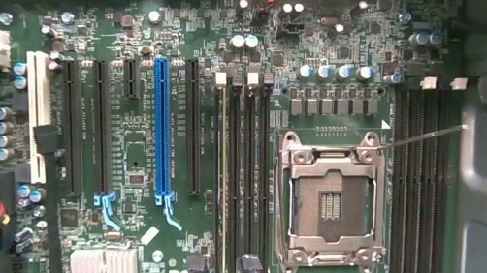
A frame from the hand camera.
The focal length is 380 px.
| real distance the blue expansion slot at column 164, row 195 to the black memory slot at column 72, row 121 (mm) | 79 |
